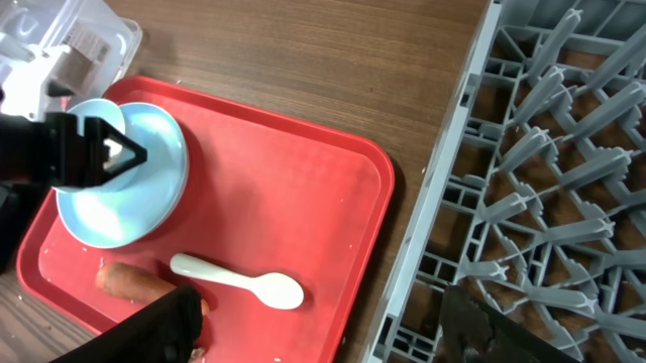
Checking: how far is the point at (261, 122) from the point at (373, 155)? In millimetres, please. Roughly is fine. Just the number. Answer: 142
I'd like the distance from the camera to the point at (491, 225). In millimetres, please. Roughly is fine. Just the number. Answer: 300
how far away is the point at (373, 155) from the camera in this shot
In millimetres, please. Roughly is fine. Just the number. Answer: 348
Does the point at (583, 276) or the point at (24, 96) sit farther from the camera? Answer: point at (24, 96)
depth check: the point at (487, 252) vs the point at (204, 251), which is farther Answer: point at (204, 251)
